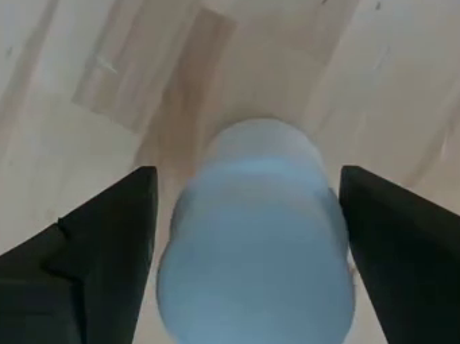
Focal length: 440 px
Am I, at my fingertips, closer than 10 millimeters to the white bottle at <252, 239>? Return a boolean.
false
